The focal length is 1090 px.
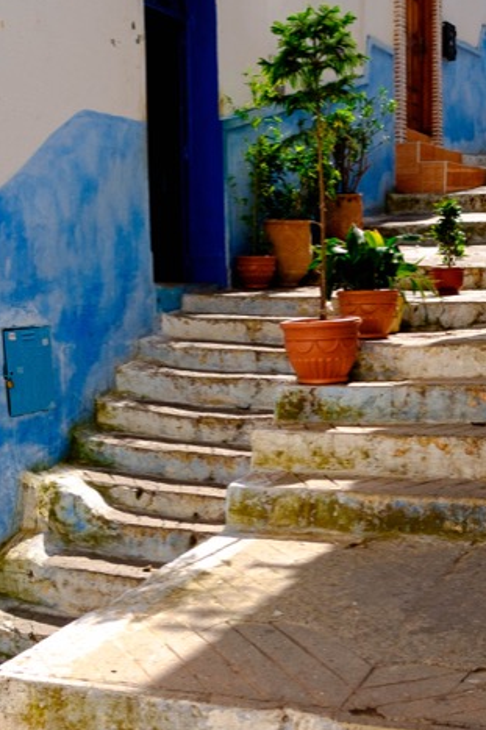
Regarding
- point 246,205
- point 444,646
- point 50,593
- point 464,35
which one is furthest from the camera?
point 464,35

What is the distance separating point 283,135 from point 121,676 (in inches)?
258

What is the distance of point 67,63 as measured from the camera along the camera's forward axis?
6.46 m

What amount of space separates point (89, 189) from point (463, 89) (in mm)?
8505

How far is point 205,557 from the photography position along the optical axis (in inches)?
173

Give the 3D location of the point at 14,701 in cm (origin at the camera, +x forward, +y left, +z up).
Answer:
(328, 69, -102)

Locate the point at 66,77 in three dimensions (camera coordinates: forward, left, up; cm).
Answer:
(645, 103, 167)

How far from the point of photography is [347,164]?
31.4 ft

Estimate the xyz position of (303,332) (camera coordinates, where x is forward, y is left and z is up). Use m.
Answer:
(5.59, -0.31, 0.16)

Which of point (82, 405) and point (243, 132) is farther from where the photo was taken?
point (243, 132)

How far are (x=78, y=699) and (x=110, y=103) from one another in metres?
4.61

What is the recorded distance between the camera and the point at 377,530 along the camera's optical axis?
14.8 feet

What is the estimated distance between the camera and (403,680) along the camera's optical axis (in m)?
3.14

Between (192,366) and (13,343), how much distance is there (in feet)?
4.68

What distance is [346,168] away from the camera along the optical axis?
9.38 m

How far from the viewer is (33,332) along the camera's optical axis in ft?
20.2

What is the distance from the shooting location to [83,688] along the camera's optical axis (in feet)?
10.4

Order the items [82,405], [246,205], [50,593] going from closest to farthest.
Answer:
[50,593] < [82,405] < [246,205]

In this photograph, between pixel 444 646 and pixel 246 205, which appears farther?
pixel 246 205

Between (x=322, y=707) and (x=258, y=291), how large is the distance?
214 inches

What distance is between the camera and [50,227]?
6338 mm

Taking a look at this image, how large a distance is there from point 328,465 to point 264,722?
2.22m
